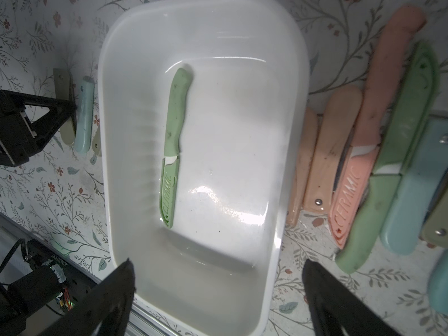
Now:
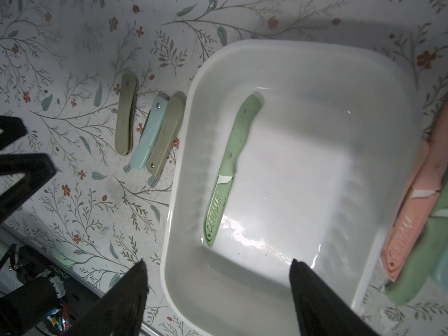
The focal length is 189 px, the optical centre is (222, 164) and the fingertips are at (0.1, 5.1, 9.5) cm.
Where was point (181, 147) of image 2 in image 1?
[102, 132]
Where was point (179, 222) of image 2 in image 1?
[127, 209]
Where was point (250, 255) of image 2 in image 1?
[206, 232]
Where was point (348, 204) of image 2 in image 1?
[283, 170]
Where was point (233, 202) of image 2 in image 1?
[183, 182]
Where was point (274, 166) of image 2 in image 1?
[213, 140]
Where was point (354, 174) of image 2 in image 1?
[285, 137]
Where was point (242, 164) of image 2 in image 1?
[185, 142]
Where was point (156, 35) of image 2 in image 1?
[93, 22]
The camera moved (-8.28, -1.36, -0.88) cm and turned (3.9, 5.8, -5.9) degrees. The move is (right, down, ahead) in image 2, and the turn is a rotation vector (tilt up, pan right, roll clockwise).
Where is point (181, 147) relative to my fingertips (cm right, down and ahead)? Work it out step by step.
Match in image 1: (102, 132)
Lens distortion: small
Corrected for the turn = (102, 132) rotated by (-3.9, -5.8, 5.9) degrees = (79, 129)
Parallax in x = 79 - 181 = -102 px
Pixels from centre = 79 - 222 = -143 px
Depth = (focal length * move right - pixels from centre * move ahead) / parallax = (189 * (-8.28) - (-143) * (-0.88)) / (-102) = (-1564.92 - 125.84) / (-102) = -1690.76 / (-102) = 16.6 cm
Right of the camera = (x - centre x) * depth / focal length = (181 - 222) * 16.6 / 189 = -3.6 cm
Down from the camera = (y - centre y) * depth / focal length = (147 - 164) * 16.6 / 189 = -1.5 cm
Offset = (right, down, depth) - fingertips = (-3.6, -1.5, 16.6) - (0.1, 5.1, 9.5) = (-3.7, -6.6, 7.1) cm
Between the fingers? no
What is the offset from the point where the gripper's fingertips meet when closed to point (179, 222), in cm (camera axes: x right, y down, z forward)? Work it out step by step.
Match in image 1: (127, 209)
Lens distortion: small
Corrected for the turn = (127, 209) rotated by (-3.9, -5.8, 5.9) degrees = (94, 214)
Parallax in x = 94 - 179 = -85 px
Pixels from centre = 94 - 222 = -128 px
Depth = (focal length * move right - pixels from centre * move ahead) / parallax = (189 * (-8.28) - (-128) * (-0.88)) / (-85) = (-1564.92 - 112.64) / (-85) = -1677.56 / (-85) = 19.7 cm
Right of the camera ~ -4.4 cm
Down from the camera ~ 5.6 cm
Offset = (right, down, depth) - fingertips = (-4.4, 5.6, 19.7) - (0.1, 5.1, 9.5) = (-4.5, 0.5, 10.2) cm
Between the fingers? no
